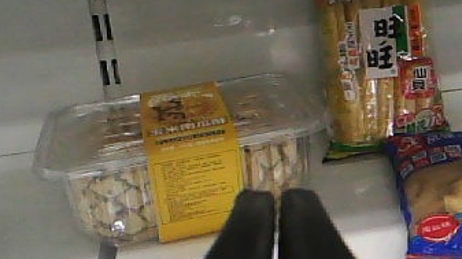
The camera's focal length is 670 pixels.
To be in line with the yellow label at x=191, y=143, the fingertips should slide 67 millimeters to the left.
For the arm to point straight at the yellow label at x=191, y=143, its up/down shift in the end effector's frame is 170 millimeters down.
